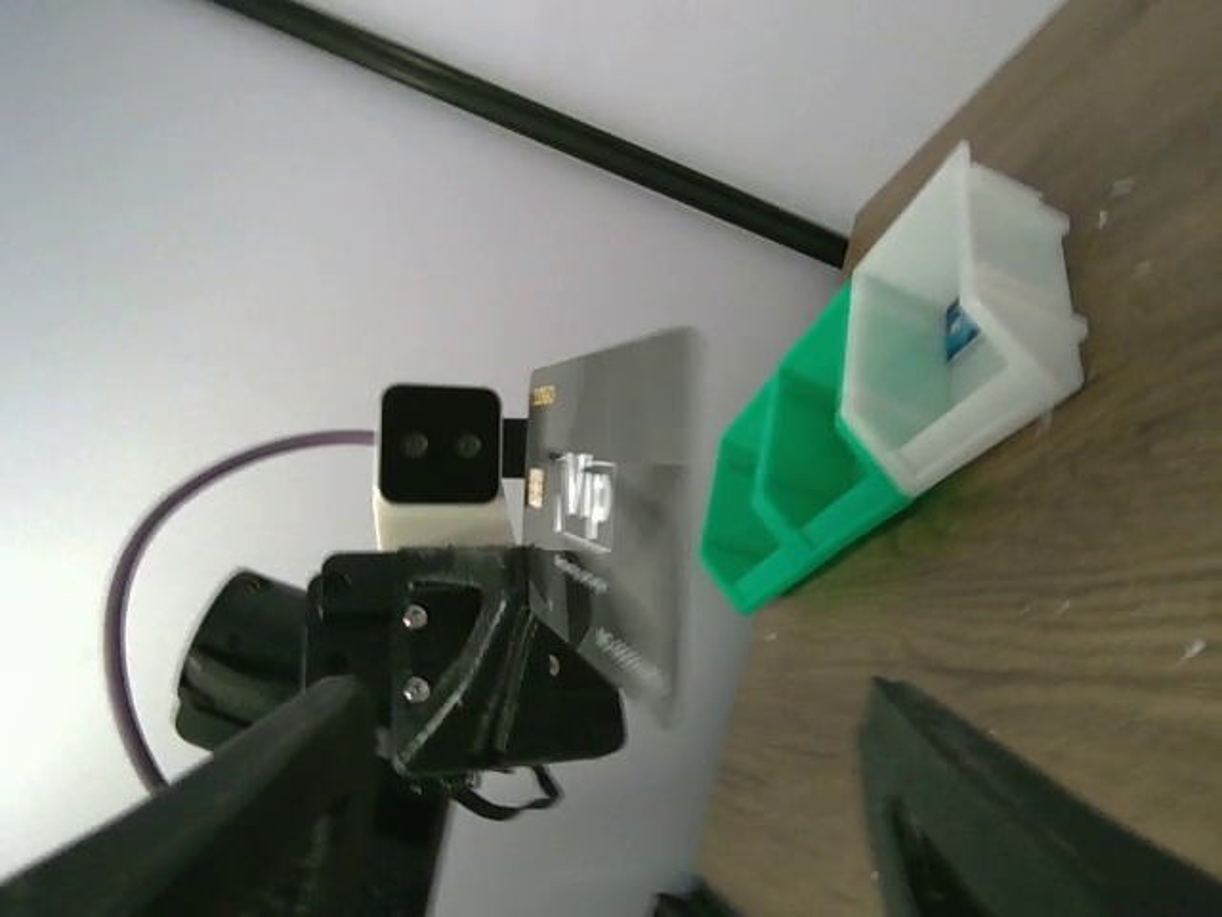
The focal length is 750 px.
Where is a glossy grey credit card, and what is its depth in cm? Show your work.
Pixel: (608, 430)
Opposite edges: (603, 673), (613, 349)
Size in pixels = √((613 − 603)² + (673 − 349)²) = 324 px
True size ≈ 5.3 cm
Distance from the camera = focal length × true size ÷ size in pixels = 750 × 5.3 ÷ 324 = 12.3 cm
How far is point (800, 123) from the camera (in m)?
0.76
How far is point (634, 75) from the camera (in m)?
0.77
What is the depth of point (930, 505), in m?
0.49
